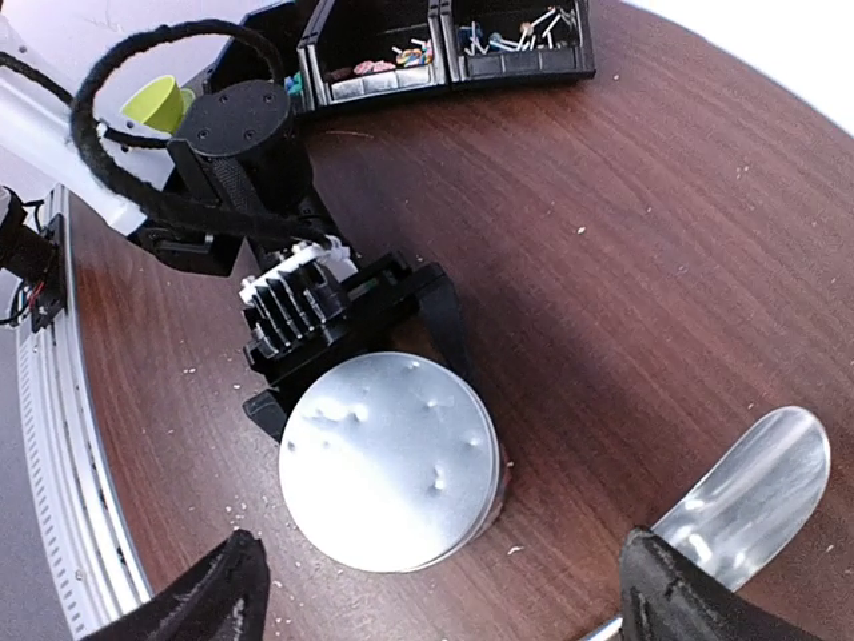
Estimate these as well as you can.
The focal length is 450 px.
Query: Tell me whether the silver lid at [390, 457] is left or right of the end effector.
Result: The answer is left.
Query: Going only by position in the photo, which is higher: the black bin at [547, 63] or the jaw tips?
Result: The black bin at [547, 63] is higher in the photo.
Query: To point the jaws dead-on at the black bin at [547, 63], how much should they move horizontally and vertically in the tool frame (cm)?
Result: The sideways and vertical offset from the gripper's axis to the black bin at [547, 63] is 9.0 centimeters to the right and 14.8 centimeters up.
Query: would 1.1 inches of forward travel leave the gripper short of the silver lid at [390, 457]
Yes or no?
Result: Yes
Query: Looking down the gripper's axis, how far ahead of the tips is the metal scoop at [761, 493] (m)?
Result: 0.050 meters more.
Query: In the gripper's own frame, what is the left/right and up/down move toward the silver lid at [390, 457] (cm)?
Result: It's 1.8 centimeters to the left and 2.4 centimeters down.
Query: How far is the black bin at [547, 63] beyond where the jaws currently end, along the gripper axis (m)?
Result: 0.315 meters.
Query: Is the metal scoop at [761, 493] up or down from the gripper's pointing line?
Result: Move the gripper down.
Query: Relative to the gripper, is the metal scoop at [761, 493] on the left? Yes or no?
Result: No
